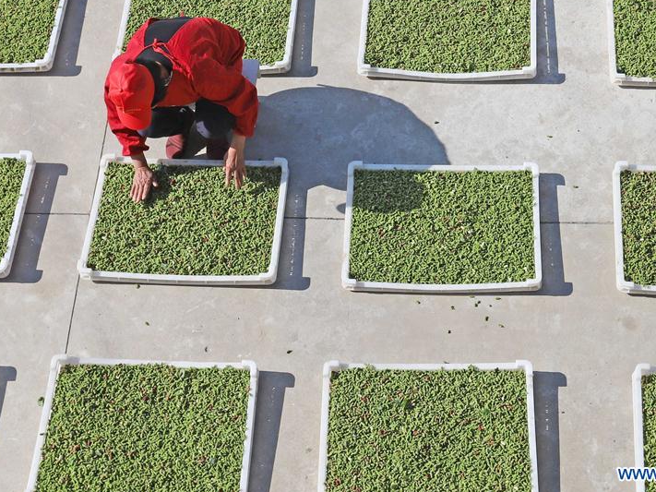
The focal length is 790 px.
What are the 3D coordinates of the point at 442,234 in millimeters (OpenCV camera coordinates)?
(828, -80, 5676)

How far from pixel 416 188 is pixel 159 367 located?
7.38 feet

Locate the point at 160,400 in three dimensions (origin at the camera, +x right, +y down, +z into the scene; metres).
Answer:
(-1.13, 1.04, 5.35)

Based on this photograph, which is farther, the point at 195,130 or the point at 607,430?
the point at 195,130

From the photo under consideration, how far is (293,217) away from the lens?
5929mm

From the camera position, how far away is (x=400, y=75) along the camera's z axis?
6.26m

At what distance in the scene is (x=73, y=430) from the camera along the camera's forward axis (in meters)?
5.31

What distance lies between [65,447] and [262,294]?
5.44ft

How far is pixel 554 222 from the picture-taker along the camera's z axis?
580cm

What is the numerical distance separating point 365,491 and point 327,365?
2.81 feet

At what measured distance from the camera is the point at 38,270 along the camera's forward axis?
5876mm

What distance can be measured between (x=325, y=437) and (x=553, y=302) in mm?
1857

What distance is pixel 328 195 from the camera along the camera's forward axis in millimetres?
5992

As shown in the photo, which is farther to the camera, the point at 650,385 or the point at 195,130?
the point at 195,130

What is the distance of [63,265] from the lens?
5.88m

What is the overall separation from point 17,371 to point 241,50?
8.99ft

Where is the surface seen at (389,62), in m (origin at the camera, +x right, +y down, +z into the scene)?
(0.50, -1.48, 6.31)

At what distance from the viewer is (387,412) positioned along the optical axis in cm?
523

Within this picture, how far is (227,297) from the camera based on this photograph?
5.69 metres

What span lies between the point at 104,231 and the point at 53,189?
657 mm
